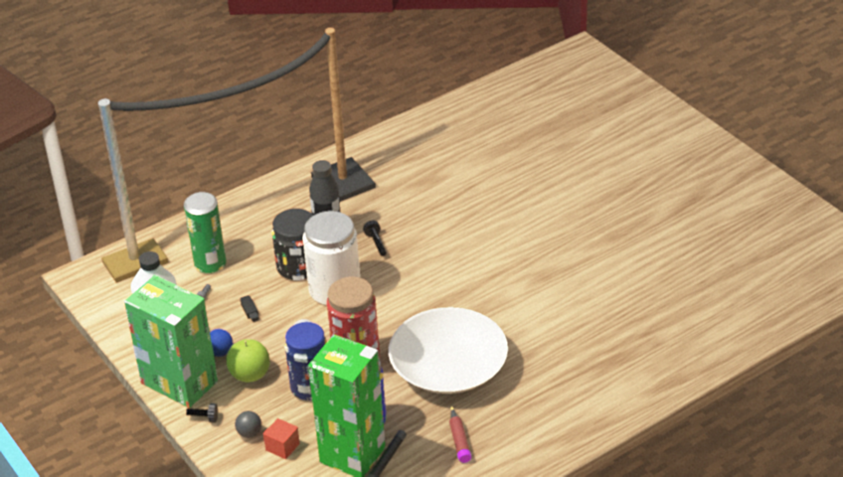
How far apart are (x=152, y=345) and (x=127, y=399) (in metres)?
1.012

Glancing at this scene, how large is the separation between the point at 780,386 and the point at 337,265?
3.897 feet

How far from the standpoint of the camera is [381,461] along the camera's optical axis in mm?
2490

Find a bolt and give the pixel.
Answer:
[205, 412]

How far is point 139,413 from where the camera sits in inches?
137.99

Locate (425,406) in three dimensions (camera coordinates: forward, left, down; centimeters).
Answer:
(258.7, -0.7, 24.9)

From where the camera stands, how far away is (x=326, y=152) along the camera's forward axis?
3.058 m

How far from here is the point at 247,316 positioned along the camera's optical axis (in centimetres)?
274.4

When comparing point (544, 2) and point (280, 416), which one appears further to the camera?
point (544, 2)

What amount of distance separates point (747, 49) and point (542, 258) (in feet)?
5.718

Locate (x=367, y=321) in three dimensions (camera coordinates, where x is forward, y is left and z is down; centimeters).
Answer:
(257.7, 8.0, 12.2)

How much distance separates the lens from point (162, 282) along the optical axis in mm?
2559

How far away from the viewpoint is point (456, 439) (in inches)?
98.94

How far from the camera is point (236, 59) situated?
4.429 m

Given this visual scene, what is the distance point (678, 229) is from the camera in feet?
9.409

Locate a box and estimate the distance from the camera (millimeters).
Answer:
(171,341), 2520 millimeters

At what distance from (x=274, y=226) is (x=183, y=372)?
32.1cm

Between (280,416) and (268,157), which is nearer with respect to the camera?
(280,416)

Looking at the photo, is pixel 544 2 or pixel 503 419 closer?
pixel 503 419
